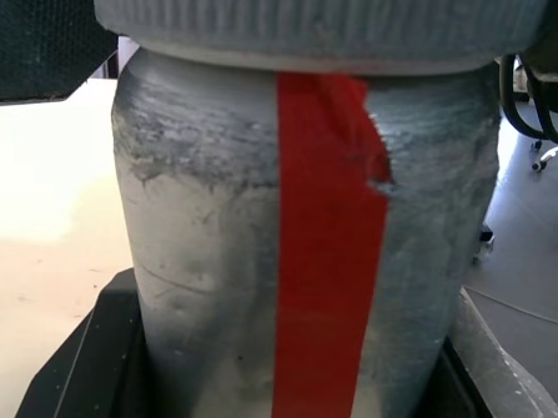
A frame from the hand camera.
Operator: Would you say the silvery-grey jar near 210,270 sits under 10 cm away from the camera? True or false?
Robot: true
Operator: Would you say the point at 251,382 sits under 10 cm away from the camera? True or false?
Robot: true
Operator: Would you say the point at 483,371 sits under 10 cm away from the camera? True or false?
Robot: true
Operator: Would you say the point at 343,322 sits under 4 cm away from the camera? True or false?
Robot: false
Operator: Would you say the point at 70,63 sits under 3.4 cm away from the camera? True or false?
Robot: false
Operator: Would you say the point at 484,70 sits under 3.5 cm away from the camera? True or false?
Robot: false
